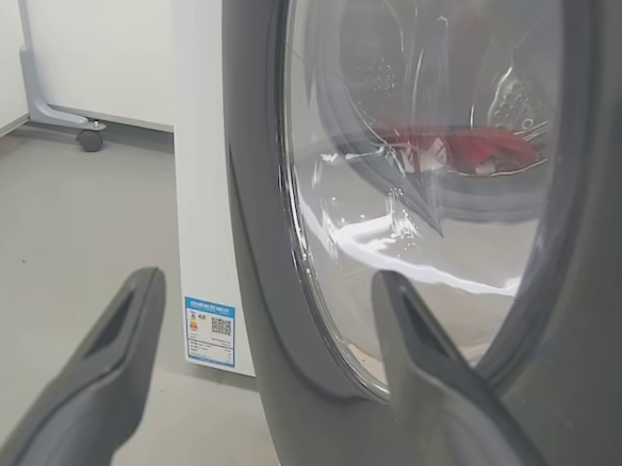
Question: what is distance of pixel (33, 144) to the camera
Roughly is fine.
Answer: 117 centimetres

Question: Report the depth value at pixel (3, 306). Roughly is fine.
Answer: 74 centimetres

Question: how far apart pixel (7, 87) and pixel (169, 413)
Roughly is fine.
Answer: 84 centimetres

Question: pixel (223, 402) further from lens than pixel (58, 305)
(Y/N)
Answer: N

Question: Which sits in front relative to the camera, pixel (133, 120) or pixel (169, 413)?
Answer: Pixel (169, 413)

